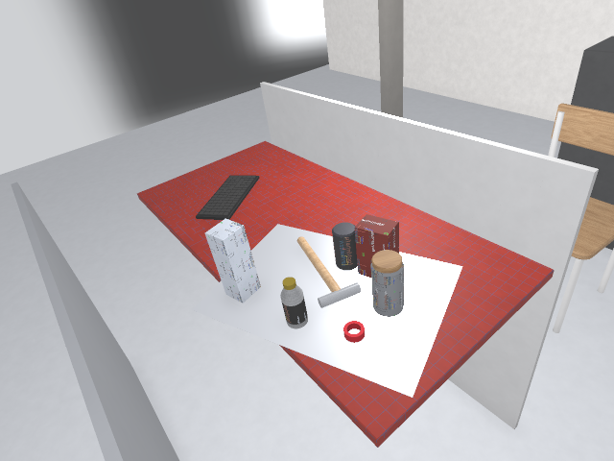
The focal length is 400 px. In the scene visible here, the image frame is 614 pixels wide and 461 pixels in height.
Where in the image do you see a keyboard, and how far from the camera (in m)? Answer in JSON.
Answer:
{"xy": [227, 198], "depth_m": 1.498}

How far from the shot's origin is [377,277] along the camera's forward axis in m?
0.889

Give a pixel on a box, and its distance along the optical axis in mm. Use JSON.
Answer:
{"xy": [233, 259], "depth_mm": 987}

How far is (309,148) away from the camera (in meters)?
1.739

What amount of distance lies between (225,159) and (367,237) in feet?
3.394

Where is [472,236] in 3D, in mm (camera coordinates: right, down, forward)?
(478, 18, 1153)

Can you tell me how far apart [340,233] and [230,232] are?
28.1cm

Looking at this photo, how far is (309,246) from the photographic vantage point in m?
1.182

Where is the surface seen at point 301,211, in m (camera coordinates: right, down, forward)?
(-0.018, -0.064, 1.386)

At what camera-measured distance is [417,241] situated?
1.170 meters

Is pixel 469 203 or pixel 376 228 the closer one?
pixel 376 228

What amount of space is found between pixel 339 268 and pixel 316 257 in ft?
0.235

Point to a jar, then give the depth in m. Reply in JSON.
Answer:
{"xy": [388, 282], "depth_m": 0.885}

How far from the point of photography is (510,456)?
1411 mm

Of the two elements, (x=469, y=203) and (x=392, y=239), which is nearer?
(x=392, y=239)

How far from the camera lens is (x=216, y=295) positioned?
110.0 cm

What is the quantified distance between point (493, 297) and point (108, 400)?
2.784 feet

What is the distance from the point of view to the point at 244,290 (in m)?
1.049

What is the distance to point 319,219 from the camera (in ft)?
4.371
